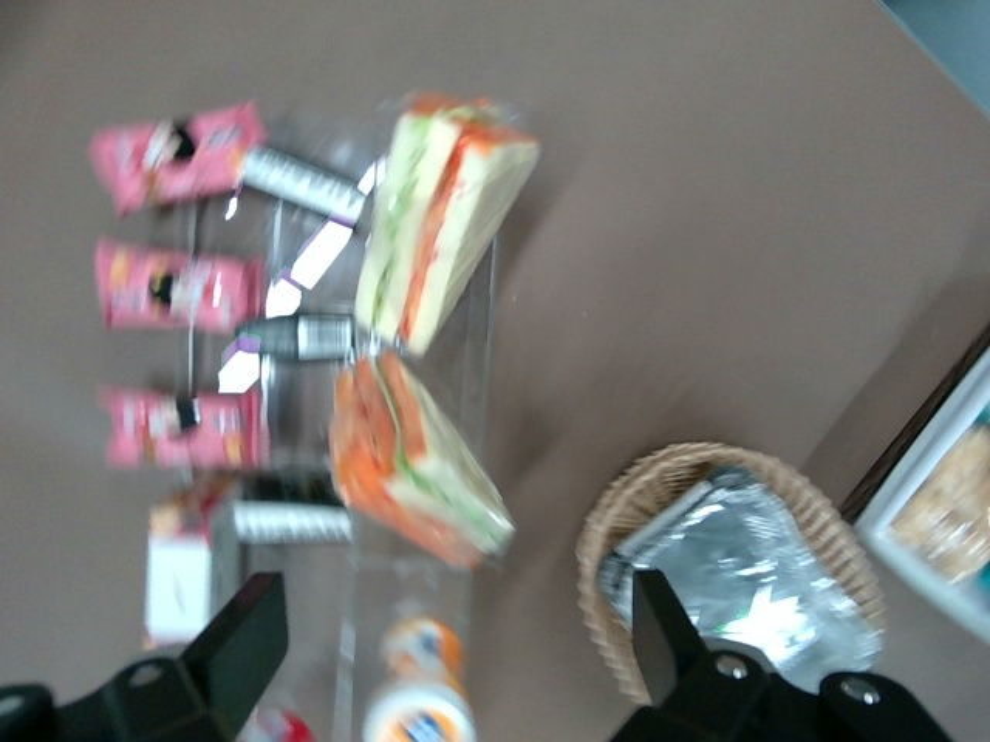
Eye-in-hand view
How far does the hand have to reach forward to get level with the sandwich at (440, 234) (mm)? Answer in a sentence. To be level with the sandwich at (440, 234), the gripper must still advance 155 millimetres.
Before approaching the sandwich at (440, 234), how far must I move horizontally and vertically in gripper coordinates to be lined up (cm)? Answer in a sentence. Aligning the claw with the sandwich at (440, 234) in gripper coordinates takes 2.2 centimetres left and 10.3 centimetres up.
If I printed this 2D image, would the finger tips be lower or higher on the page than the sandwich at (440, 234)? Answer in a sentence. In the 2D image, the finger tips appear lower than the sandwich at (440, 234).
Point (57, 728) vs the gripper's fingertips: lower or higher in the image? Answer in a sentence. Point (57, 728) is lower in the image.
